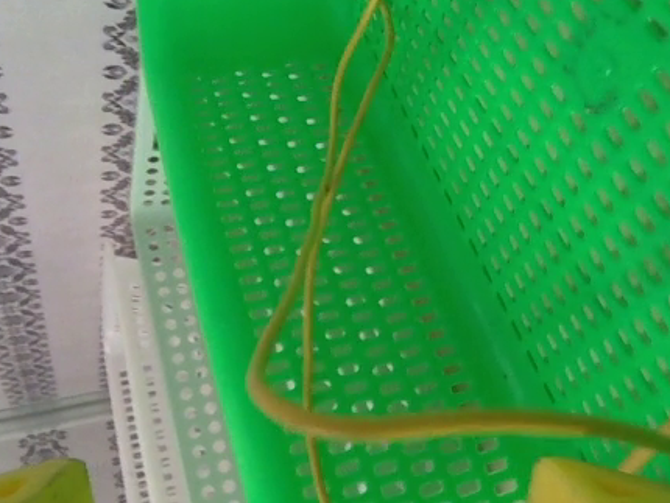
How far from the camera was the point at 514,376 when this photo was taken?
0.713 ft

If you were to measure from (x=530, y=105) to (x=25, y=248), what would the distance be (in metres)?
0.505

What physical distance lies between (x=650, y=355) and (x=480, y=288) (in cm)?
7.0

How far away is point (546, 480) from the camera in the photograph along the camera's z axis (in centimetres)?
8.9

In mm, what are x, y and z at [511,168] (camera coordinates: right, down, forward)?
(59, -27, 207)

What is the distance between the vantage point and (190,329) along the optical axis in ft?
1.591

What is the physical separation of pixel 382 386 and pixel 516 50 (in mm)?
122

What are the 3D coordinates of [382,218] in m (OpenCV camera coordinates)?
(0.019, -0.013, 0.255)

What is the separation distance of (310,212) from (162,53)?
0.113m

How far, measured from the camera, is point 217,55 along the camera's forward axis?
0.288m

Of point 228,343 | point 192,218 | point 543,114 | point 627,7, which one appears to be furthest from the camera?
point 192,218

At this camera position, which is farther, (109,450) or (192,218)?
(109,450)

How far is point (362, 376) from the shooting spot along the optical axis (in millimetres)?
220

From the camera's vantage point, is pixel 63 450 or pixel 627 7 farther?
pixel 63 450

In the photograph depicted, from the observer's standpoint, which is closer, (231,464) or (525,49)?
(525,49)

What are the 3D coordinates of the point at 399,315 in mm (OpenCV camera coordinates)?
(24, 24, 234)

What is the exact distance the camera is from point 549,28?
18.5cm

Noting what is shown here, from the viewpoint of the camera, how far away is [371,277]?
0.240 m

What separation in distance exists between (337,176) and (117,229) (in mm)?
388

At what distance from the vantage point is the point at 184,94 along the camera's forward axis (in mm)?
276

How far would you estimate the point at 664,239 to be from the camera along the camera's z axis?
0.523ft

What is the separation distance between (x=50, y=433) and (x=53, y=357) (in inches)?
8.73

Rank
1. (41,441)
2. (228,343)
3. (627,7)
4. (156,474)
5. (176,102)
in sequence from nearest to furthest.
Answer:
1. (627,7)
2. (228,343)
3. (176,102)
4. (156,474)
5. (41,441)
